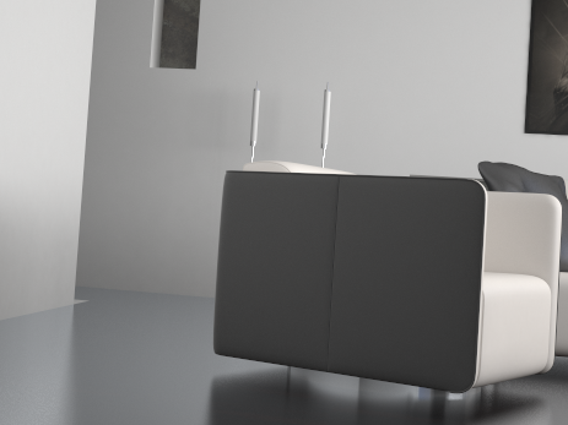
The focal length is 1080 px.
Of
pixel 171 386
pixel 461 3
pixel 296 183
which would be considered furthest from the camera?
pixel 461 3

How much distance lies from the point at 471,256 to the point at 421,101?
3.86m

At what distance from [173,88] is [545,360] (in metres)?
3.92

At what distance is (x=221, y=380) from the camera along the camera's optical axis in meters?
3.35

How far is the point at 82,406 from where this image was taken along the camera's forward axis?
2689 millimetres

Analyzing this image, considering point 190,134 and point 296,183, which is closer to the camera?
point 296,183

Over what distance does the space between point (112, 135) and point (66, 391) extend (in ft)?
14.3

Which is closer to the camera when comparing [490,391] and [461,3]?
[490,391]

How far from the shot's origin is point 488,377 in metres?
3.26

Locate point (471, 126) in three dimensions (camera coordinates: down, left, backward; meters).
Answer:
(-0.54, -1.15, -6.88)

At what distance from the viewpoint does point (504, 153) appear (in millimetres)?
6863

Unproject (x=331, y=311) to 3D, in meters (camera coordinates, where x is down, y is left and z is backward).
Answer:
(0.30, -0.14, -3.38)

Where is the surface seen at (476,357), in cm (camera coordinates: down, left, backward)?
(41, -54, -315)

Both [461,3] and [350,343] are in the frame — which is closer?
[350,343]

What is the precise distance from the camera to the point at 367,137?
6.94 m

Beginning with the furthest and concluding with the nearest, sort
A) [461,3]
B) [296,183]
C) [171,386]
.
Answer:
[461,3]
[296,183]
[171,386]

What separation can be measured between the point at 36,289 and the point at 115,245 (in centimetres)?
207

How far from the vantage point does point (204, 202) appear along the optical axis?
703 centimetres

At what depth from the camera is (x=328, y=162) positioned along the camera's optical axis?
6.96 metres

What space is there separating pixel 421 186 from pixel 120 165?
4.12 m

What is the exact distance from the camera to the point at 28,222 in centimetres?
484

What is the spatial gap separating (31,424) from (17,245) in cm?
241

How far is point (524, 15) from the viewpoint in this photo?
6.87 metres
